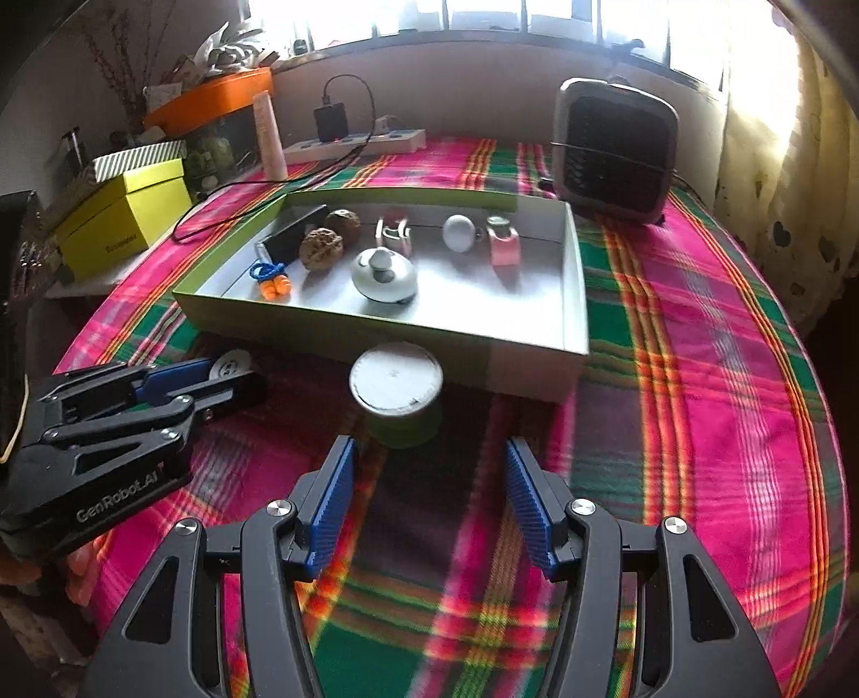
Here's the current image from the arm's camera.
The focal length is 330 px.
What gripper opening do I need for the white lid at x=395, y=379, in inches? That'd be about 1.4 in.
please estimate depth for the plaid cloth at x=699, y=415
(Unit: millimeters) I'd say 129 mm.
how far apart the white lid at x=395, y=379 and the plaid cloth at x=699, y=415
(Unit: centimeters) approx 15.7 cm
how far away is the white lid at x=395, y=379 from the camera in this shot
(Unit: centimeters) Roughly 12.1 cm.
